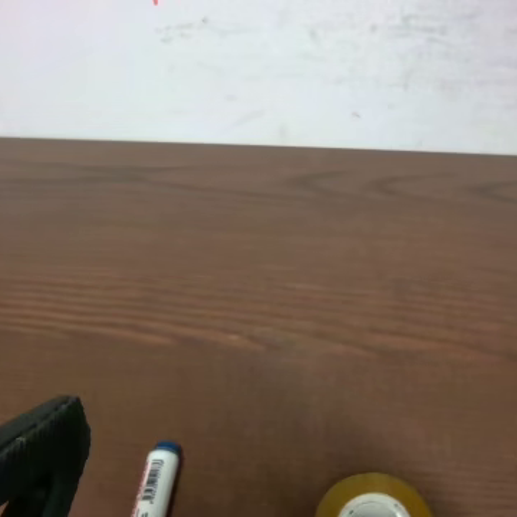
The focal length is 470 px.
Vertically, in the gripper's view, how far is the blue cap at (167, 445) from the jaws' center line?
Down: 120 millimetres.
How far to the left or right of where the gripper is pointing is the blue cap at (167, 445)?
Left: 68 millimetres.
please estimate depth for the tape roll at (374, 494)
214 millimetres.
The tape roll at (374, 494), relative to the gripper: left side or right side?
Right.
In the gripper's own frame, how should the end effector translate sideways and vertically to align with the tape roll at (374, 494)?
Right: 35 millimetres / down: 119 millimetres.
